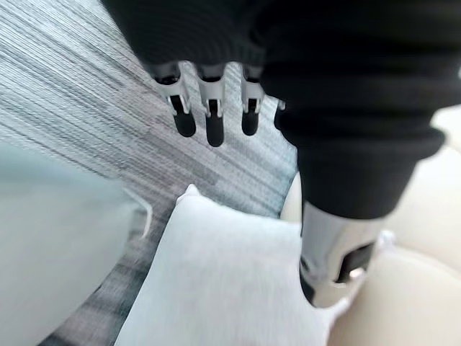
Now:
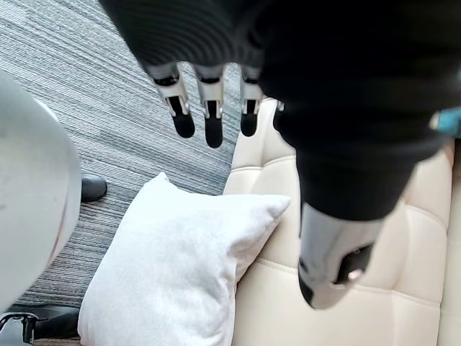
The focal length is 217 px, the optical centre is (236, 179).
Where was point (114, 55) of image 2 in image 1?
hidden
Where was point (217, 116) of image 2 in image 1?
on the gripper
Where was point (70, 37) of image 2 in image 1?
hidden
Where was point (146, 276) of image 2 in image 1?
[249, 239]
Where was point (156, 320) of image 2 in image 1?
[270, 283]
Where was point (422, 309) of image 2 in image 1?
out of view
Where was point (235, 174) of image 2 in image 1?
hidden
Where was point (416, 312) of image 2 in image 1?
out of view
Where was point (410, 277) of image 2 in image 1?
out of view
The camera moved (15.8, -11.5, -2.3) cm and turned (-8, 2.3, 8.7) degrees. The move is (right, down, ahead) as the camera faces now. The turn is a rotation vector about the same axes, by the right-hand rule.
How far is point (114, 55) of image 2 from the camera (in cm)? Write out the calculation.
Match in image 1: hidden, so can't triangulate
Estimated depth ≈ 57.2 cm
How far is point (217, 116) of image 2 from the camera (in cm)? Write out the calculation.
Match in image 1: it moves with the camera, so can't triangulate
Estimated depth ≈ 16.3 cm
